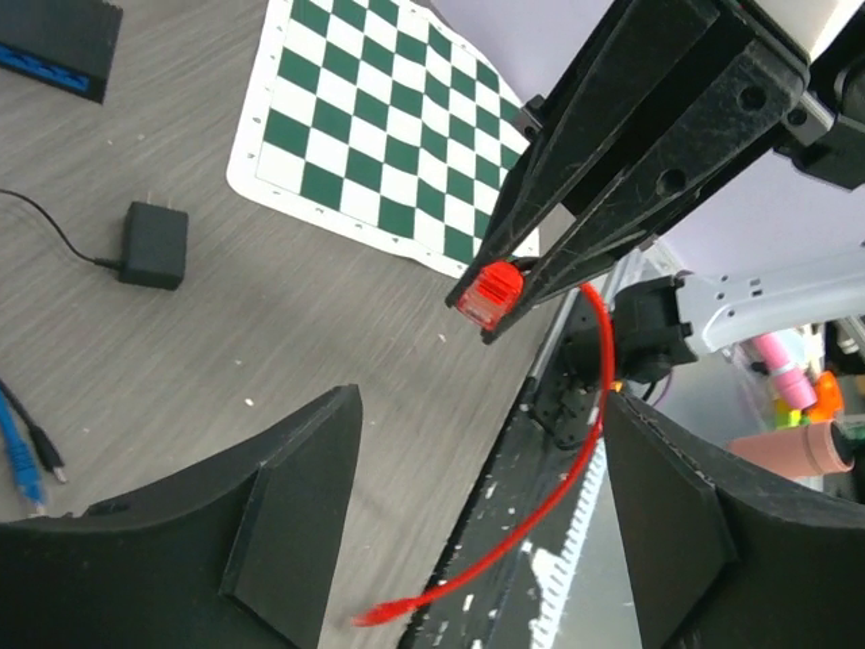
- How long is the small power adapter at its longest point?
- 5.4 cm.
- Say the depth of the small power adapter.
- 37.6 cm.
